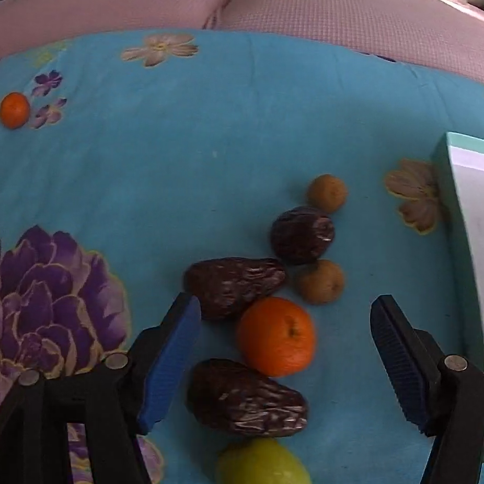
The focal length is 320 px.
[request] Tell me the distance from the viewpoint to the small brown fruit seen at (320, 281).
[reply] 163 millimeters
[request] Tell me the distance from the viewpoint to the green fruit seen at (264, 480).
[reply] 97 millimeters
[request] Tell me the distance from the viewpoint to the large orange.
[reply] 135 millimeters
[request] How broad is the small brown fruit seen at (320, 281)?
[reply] 26 millimeters
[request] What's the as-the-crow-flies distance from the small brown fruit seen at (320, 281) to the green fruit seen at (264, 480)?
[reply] 102 millimeters
